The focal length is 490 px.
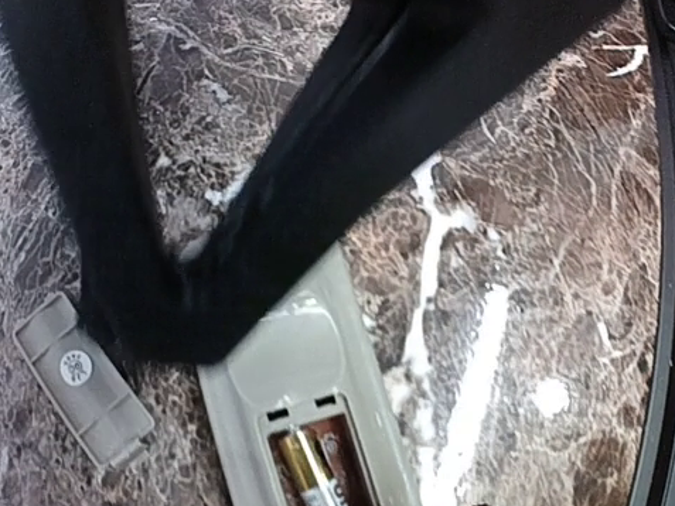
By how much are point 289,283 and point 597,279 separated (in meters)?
0.150

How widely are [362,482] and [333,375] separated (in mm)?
30

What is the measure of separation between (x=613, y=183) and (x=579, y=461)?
117 mm

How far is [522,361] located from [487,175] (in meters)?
0.071

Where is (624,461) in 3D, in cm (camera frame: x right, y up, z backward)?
(10.4, -7.3, -14.2)

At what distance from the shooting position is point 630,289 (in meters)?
0.168

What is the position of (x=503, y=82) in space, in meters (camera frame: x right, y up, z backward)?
(0.017, 0.017, -0.046)

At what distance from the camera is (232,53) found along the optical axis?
189 mm

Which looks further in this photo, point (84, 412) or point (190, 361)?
point (84, 412)

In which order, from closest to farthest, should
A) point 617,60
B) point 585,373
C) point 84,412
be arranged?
point 84,412 < point 585,373 < point 617,60

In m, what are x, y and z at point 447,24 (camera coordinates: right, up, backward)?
(0.011, 0.022, -0.043)

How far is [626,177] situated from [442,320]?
0.115 metres

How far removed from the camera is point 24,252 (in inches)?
5.80

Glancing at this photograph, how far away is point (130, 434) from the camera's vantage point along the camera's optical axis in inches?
5.03

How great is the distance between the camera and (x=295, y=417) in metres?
0.118

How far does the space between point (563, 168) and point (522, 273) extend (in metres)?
0.055

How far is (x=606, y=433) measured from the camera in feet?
0.476

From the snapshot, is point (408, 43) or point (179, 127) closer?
point (408, 43)

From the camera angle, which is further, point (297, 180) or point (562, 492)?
point (562, 492)

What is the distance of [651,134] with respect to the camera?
0.664 feet

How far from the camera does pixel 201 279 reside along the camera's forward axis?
62 mm

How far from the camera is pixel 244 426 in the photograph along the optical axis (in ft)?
0.385

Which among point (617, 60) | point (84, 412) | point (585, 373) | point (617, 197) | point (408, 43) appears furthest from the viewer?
point (617, 60)
